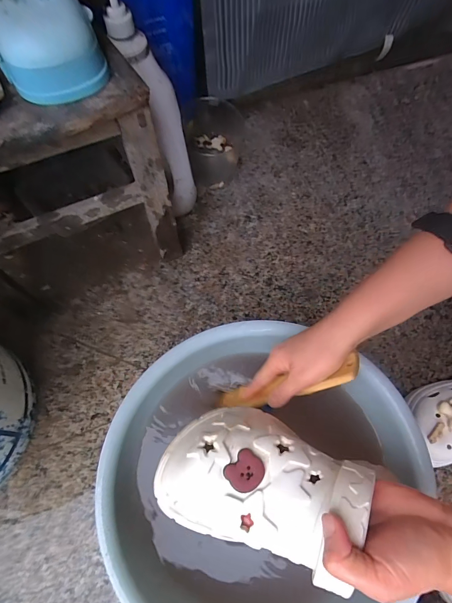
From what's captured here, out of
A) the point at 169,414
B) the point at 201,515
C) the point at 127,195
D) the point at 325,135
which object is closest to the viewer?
the point at 201,515

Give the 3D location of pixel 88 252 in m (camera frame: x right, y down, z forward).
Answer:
(-0.236, -0.077, 0.599)

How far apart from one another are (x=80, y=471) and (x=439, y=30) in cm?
110.0

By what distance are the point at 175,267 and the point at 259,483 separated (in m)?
0.411

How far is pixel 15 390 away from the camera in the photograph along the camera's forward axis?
1.437ft

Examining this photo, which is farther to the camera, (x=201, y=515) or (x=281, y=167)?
(x=281, y=167)

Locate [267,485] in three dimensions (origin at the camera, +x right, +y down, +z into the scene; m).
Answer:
(0.034, 0.148, 0.246)

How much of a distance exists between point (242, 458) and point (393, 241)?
1.674 ft

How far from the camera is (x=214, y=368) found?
418mm

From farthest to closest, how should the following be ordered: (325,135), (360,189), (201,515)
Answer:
(325,135) > (360,189) > (201,515)

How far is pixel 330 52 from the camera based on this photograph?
71.1cm

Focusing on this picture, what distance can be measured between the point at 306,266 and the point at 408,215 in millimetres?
228

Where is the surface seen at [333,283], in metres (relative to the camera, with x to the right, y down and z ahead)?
(0.187, -0.026, 0.566)

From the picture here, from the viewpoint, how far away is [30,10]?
12.83 inches

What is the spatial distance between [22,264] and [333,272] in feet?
1.746

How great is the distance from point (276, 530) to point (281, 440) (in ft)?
0.228

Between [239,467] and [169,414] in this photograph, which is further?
[169,414]

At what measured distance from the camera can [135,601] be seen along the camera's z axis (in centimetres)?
27.1

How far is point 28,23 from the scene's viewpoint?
1.054 feet

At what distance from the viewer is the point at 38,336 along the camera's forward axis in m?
0.530

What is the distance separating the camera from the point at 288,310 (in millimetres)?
543

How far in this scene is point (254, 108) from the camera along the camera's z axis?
74.7cm

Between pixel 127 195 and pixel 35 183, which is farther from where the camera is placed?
pixel 35 183
